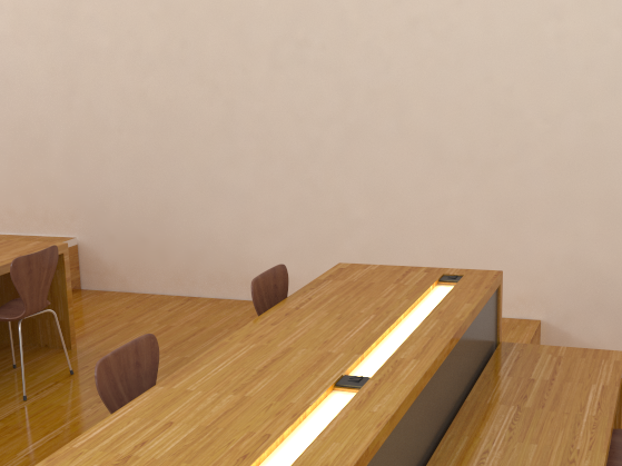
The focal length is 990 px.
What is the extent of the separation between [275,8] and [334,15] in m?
0.38

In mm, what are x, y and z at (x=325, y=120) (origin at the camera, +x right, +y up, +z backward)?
(84, 682, -6070)

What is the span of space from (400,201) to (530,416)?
2614 mm

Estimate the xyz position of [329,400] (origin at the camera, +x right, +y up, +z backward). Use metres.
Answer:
(0.06, -0.50, -2.90)

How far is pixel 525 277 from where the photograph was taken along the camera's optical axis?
5.84m

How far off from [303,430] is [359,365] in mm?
591

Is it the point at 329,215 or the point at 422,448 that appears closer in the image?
the point at 422,448

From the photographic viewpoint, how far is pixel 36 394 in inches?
186

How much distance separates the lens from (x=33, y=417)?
14.5ft

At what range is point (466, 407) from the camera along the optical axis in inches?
143

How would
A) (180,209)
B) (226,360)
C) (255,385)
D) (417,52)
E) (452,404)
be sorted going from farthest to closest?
(180,209)
(417,52)
(452,404)
(226,360)
(255,385)

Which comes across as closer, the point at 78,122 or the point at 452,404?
the point at 452,404

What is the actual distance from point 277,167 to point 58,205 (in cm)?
169

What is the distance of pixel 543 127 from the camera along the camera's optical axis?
18.5ft

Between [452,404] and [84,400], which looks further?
[84,400]

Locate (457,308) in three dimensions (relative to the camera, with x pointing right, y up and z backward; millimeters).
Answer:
(560, -291, -3815)

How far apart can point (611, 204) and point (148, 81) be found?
116 inches

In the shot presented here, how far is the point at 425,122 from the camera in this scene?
587 cm

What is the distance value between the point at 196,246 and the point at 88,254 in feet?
2.80

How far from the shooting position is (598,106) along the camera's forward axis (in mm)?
5538

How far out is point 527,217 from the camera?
577 cm

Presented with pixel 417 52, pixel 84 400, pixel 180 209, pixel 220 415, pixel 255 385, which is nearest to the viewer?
pixel 220 415

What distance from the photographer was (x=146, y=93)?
6449 millimetres
